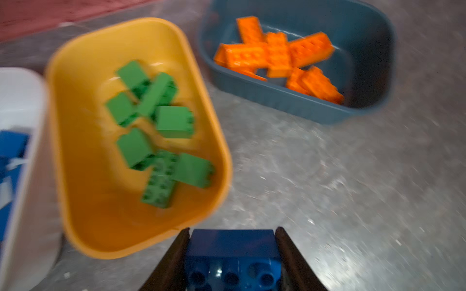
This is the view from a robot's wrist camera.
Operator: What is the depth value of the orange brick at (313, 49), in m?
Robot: 0.256 m or so.
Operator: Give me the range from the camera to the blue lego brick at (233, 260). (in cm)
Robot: Roughly 6.7 cm from the viewpoint.
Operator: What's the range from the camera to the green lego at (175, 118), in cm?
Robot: Estimated at 21.2 cm.
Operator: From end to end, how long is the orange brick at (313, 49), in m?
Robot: 0.068 m, roughly.
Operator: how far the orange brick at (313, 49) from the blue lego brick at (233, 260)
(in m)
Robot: Straight line: 0.292 m.
